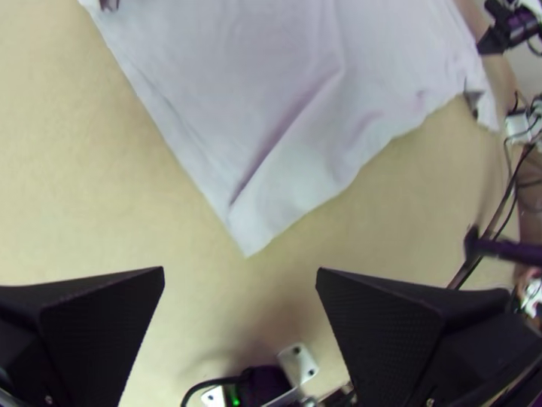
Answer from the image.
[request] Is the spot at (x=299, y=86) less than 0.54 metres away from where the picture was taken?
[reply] Yes
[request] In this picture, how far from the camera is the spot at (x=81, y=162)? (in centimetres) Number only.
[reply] 17.3
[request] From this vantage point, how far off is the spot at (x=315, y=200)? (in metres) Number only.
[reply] 0.232
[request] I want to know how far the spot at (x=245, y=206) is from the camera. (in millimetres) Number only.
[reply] 214
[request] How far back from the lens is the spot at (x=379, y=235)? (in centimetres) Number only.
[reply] 25.5
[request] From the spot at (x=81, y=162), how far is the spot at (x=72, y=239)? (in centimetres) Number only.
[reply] 6.7
